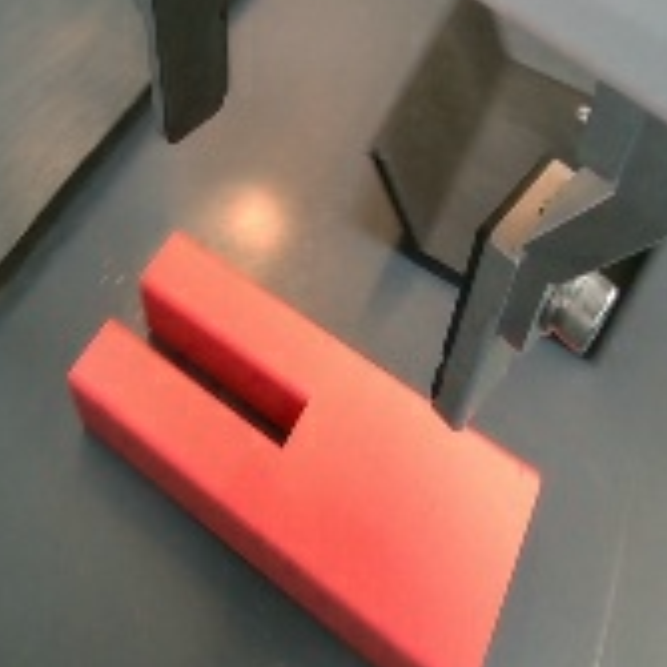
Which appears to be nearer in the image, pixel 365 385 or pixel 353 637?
pixel 353 637

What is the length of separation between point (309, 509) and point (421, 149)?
136mm

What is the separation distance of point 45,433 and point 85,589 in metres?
0.050

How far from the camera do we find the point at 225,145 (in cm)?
30.3

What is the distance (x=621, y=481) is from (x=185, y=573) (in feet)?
0.525

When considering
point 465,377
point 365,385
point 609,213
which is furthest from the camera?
point 365,385

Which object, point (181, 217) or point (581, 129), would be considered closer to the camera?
point (181, 217)

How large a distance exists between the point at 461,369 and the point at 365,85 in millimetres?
234

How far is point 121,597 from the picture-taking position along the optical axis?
0.659ft

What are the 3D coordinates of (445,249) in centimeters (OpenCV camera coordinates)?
(4.7, -2.7, 27.5)

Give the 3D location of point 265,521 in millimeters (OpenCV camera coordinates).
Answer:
(-21, 44, 193)

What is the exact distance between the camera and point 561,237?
0.099m

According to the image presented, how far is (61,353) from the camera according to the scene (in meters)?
0.241

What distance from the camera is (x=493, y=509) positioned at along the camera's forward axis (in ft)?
0.664

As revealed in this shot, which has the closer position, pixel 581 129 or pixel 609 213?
pixel 609 213

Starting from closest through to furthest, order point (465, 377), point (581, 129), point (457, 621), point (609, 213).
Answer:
1. point (609, 213)
2. point (465, 377)
3. point (457, 621)
4. point (581, 129)

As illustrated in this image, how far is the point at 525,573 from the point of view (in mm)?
219

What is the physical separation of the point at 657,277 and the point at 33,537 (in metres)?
0.268

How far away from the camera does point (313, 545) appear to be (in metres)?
0.191

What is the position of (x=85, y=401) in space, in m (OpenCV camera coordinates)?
(-0.087, 0.018, 0.211)

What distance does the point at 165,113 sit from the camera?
149mm

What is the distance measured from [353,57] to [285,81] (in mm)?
40

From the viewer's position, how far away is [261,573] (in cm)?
20.9
